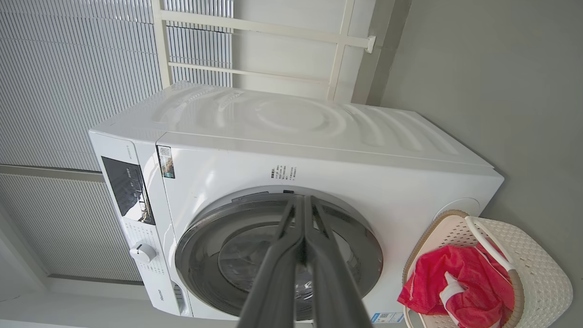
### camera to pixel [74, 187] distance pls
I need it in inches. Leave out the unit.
64

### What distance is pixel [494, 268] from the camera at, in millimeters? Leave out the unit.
417

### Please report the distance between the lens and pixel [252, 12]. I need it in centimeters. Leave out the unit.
124

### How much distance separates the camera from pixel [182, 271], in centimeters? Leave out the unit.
52

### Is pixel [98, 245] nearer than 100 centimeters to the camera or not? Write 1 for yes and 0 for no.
0

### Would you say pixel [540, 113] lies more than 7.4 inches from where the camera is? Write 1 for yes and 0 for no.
1

